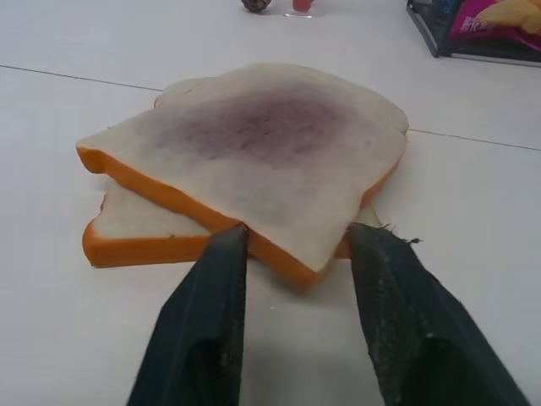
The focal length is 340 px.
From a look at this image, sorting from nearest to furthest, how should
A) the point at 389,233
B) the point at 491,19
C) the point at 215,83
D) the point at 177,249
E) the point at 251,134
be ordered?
the point at 389,233, the point at 177,249, the point at 251,134, the point at 215,83, the point at 491,19

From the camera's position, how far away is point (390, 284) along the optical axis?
0.236ft

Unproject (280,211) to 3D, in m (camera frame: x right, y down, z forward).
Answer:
(0.003, 0.002, 0.112)

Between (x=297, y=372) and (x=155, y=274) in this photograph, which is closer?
(x=297, y=372)

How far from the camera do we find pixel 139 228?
121 mm

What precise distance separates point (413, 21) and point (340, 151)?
1.233 feet

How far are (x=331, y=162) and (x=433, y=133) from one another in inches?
4.55

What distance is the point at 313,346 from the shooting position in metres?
0.10

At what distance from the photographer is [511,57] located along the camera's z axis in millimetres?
326

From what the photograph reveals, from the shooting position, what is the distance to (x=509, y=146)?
206mm

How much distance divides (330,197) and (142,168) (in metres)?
0.07

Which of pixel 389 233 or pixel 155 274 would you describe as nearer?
pixel 389 233

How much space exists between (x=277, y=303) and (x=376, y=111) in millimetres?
111

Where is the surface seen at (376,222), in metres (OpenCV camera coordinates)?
(0.044, 0.007, 0.139)

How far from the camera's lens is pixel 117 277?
121 millimetres

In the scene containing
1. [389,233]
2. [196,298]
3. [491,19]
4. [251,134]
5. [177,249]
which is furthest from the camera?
[491,19]

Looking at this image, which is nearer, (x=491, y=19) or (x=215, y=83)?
(x=215, y=83)

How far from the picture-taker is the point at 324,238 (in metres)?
0.10

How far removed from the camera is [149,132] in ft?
0.47

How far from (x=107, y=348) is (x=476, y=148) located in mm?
217

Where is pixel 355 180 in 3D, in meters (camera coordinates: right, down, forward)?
(0.032, -0.010, 0.126)

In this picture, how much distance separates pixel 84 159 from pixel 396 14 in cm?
46.5

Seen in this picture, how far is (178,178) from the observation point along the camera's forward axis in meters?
0.12
